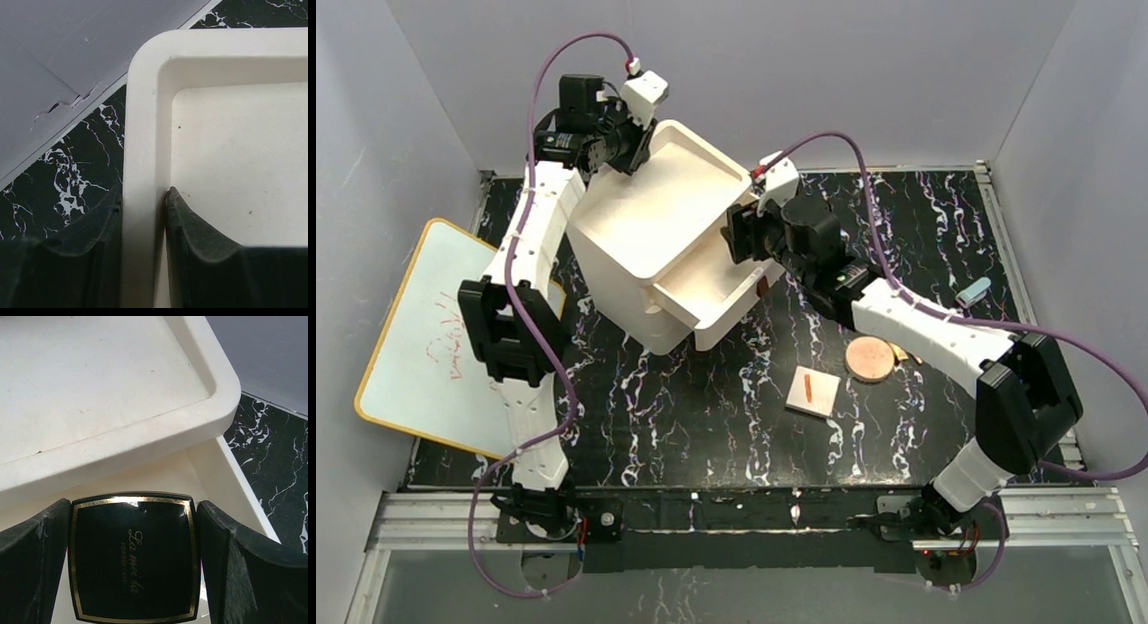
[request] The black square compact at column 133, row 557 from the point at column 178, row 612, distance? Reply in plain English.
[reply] The real-world distance between the black square compact at column 133, row 557 and the point at column 178, row 612 is approximately 0.031 m.
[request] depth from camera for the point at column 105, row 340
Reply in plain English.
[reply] The point at column 105, row 340 sits 0.209 m from the camera.
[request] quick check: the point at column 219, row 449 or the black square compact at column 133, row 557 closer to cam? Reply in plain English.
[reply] Looking at the point at column 219, row 449 and the black square compact at column 133, row 557, the camera sits closer to the black square compact at column 133, row 557.
